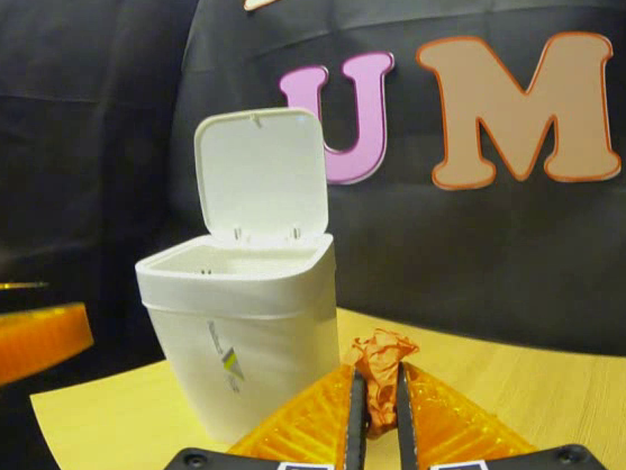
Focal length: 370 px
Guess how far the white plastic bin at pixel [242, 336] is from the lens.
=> ~12.1 in
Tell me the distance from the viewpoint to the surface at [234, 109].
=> ~35.4 in
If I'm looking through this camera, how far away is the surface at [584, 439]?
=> ~10.9 in
